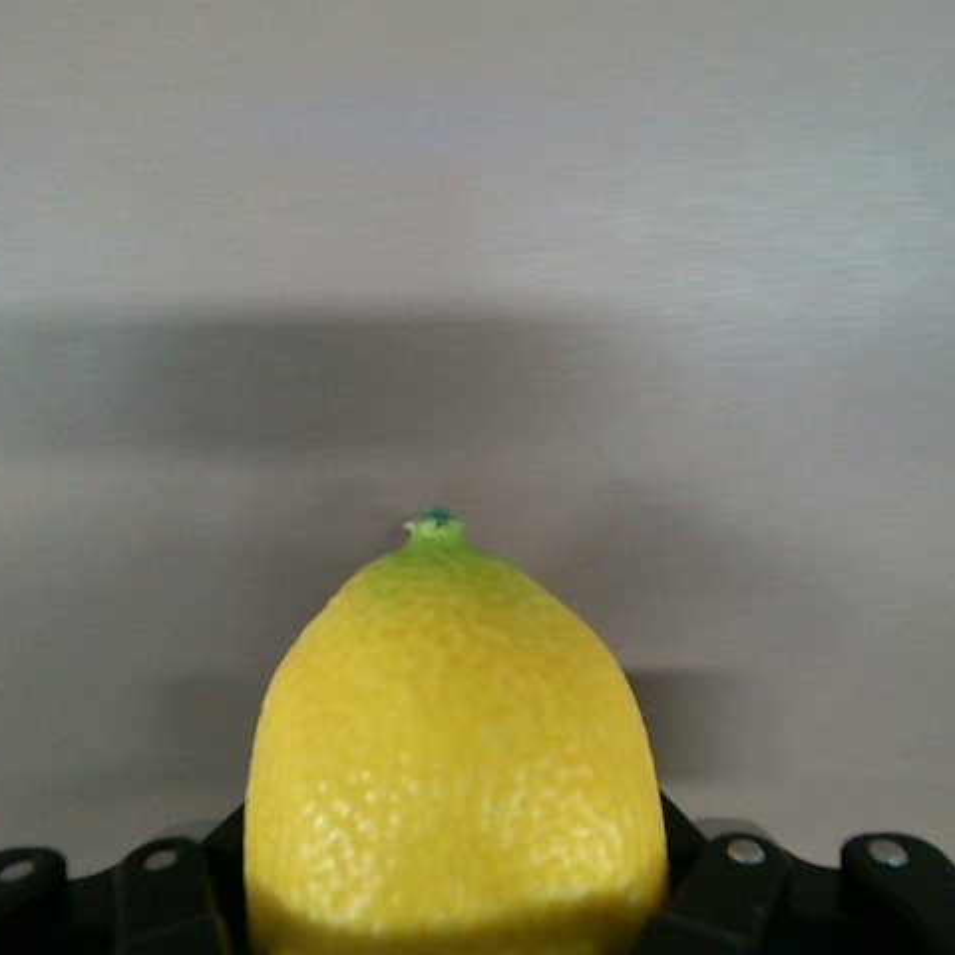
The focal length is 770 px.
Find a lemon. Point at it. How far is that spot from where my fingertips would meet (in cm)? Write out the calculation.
Where the fingertips would meet: at (467, 760), depth ≈ 16.4 cm
Lemon: at (454, 790), depth ≈ 9.4 cm
Ahead = object depth - fingertip depth = 9.4 - 16.4 = -7.0 cm
Right of the fingertips ≈ 0.3 cm
Down from the fingertips ≈ -2.2 cm
Distance = √(ahead² + right² + down²) = √((-7.0)² + 0.3² + (-2.2)²) = 7.3 cm
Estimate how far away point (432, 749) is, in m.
0.10
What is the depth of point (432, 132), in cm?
15.7
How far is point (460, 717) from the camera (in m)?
0.10
